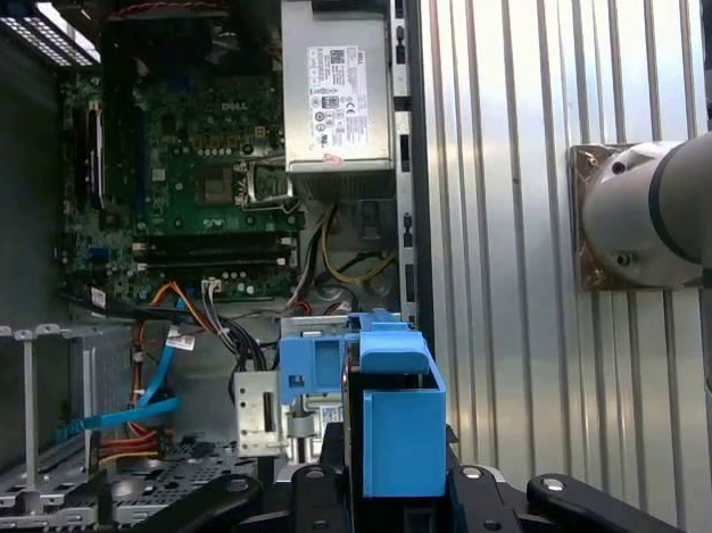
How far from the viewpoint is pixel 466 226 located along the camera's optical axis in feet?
1.610

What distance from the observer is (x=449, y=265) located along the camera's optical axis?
19.36 inches

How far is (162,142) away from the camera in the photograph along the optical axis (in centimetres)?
47.1

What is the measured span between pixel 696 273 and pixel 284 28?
17.10 inches

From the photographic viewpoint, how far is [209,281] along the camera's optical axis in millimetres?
444

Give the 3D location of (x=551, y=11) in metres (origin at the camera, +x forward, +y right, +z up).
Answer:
(0.500, 0.217, 0.284)

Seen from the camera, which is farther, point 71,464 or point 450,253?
point 450,253

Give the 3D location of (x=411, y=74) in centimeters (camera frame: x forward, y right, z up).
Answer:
(32.1, 3.9, 13.7)

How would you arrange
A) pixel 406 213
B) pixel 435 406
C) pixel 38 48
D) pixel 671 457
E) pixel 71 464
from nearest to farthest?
pixel 435 406, pixel 406 213, pixel 71 464, pixel 38 48, pixel 671 457

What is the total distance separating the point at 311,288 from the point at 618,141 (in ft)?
1.227

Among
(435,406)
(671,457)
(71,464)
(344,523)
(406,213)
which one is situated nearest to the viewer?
(344,523)

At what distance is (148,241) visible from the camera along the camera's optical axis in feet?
1.489

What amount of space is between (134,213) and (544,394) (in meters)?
0.475

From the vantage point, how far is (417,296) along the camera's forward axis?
317 mm

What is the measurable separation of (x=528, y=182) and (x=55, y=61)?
1.660ft

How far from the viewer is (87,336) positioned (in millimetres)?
341

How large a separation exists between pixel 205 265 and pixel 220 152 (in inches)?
4.60

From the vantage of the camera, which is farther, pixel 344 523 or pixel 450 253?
pixel 450 253

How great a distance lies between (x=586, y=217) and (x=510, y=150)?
4.25 inches

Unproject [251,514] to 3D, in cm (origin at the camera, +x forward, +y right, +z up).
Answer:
(10.3, -2.4, -5.8)

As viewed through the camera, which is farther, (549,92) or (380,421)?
(549,92)

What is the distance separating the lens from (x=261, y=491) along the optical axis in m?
0.108

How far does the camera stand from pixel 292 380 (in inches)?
12.44
